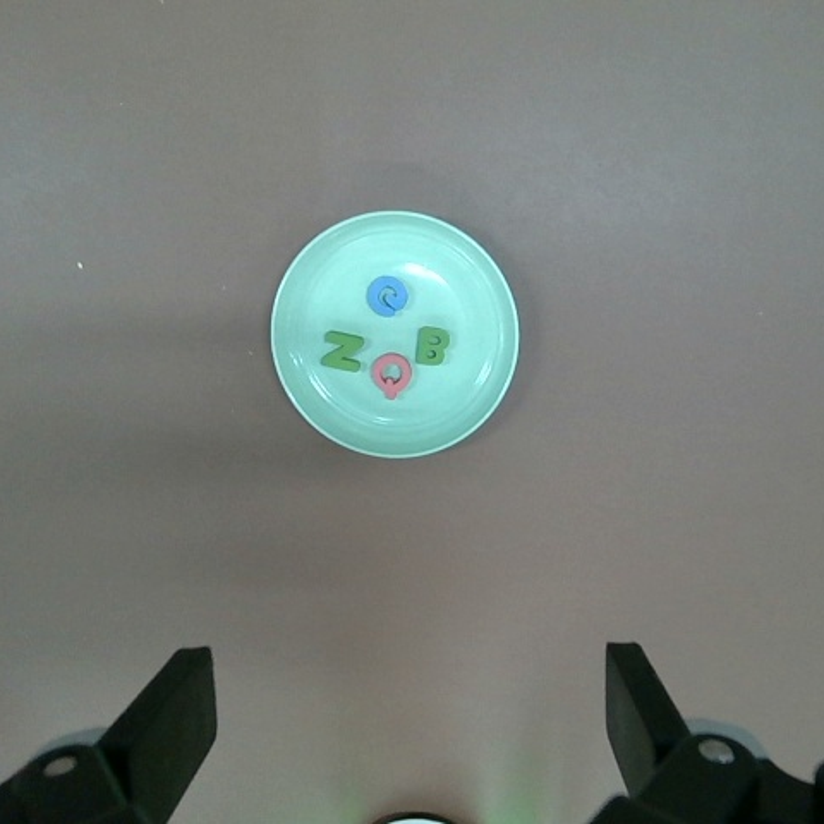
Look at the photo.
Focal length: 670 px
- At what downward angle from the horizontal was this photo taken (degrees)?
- 76°
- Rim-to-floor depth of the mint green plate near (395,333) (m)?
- 0.019m
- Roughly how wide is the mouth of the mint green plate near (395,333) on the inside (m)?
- 0.187m
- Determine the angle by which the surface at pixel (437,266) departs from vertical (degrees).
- 84°
